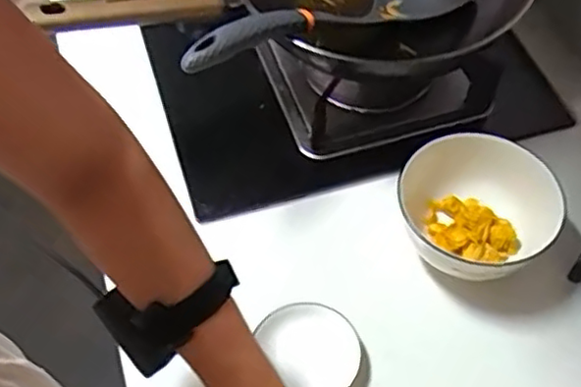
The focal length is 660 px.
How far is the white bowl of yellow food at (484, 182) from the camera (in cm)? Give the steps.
Endpoints: (399, 206), (566, 206)
Actual size: about 16.4 cm
Size in pixels = 566 - 399 = 167 px
Depth = focal length * actual size / size in pixels = 660 * 16.4 / 167 = 64.8 cm
